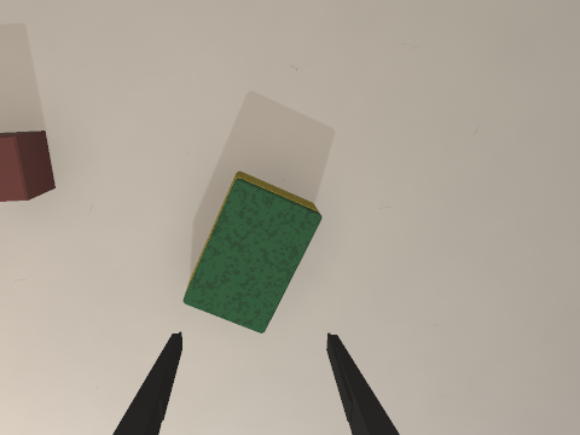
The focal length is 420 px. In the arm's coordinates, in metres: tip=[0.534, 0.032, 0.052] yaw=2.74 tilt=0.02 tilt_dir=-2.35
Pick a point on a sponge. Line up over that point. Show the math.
Sponge: pixel (251, 253)
Where the gripper would land: (252, 248)
Error right in the image ≈ 0.000 m
Error up in the image ≈ -0.004 m
Image right, in the arm's axes = (cos(yaw), sin(yaw)) = (cos(2.74), sin(2.74)) = (-0.920, 0.391)
Image up, in the arm's axes = (-sin(yaw), cos(yaw)) = (-0.391, -0.920)
Move = error right × image right + error up × image up = 0.000 × (-0.920, 0.391) + (-0.004) × (-0.391, -0.920) = (0.002, 0.004) m
Goal = tip + move = (0.534, 0.032) + (0.002, 0.004) = (0.536, 0.036) m
Distance to move = √(0.002² + 0.004²) = 0.004 m
Lined up to begin with (within 0.02 m)? 0.004 < 0.02, so yes
